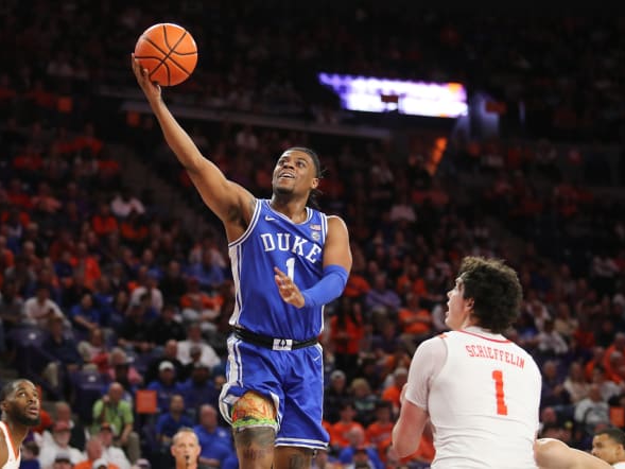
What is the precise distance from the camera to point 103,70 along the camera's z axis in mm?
20440

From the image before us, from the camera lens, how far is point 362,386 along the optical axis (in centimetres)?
1329

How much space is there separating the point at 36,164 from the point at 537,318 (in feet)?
28.9

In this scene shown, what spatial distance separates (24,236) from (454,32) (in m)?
15.7

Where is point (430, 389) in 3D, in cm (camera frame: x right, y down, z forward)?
(48, 64, 411)

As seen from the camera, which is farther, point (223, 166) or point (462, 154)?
point (462, 154)

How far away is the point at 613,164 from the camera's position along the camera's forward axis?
81.3ft

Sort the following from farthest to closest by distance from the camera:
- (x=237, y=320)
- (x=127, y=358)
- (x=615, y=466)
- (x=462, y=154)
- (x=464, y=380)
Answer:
(x=462, y=154)
(x=127, y=358)
(x=615, y=466)
(x=237, y=320)
(x=464, y=380)

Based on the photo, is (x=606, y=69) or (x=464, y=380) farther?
(x=606, y=69)

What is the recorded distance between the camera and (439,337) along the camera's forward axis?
13.7ft

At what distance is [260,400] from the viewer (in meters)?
5.08

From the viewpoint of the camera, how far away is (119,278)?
14586 mm

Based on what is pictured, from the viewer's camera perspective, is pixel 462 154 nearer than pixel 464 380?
No

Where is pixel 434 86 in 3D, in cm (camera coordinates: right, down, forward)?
(302, -367, 2476)

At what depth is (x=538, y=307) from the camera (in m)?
17.1

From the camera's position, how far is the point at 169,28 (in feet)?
18.3

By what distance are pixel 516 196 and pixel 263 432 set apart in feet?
58.1

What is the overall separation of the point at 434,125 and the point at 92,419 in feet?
48.2

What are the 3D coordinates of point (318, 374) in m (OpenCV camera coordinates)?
(0.03, 0.76, 5.41)

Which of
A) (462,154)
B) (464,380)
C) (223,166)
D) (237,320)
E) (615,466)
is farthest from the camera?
(462,154)

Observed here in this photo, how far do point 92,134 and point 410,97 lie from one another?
901 cm

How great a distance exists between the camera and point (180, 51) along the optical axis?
549cm

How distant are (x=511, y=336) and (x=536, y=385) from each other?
11.6 metres
